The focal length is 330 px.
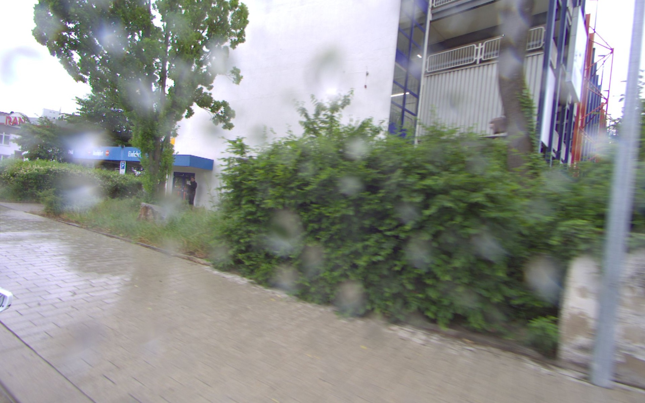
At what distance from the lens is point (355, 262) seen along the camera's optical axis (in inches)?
176

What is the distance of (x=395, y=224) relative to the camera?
4.22 metres

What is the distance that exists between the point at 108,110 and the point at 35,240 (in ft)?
96.8

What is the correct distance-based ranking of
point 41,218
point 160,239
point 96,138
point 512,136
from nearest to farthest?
point 512,136, point 160,239, point 41,218, point 96,138

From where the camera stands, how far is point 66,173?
45.6 feet

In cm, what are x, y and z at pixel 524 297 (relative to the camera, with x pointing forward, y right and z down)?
(402, 244, 102)

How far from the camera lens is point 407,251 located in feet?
13.8

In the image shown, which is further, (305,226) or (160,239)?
(160,239)

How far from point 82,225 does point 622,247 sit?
1100 cm

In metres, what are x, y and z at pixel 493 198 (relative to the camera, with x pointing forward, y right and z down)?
(3.96, 2.03, -0.13)

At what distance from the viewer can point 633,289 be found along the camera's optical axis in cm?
323

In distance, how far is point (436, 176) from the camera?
455 centimetres

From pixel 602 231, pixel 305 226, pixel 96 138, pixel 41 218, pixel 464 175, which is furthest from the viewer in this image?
pixel 96 138

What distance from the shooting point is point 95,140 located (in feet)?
98.9

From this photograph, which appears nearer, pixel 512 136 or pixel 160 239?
pixel 512 136

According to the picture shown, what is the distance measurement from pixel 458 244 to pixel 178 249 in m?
5.56

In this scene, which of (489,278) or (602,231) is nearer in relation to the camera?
(602,231)

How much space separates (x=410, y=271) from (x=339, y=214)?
1.17 meters

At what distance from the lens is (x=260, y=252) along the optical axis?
5.58 m

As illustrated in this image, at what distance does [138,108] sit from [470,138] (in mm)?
10823

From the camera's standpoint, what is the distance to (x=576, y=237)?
3414 millimetres

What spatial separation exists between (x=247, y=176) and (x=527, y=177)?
480 cm

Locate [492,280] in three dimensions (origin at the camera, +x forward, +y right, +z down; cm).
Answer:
(404, 205, 82)
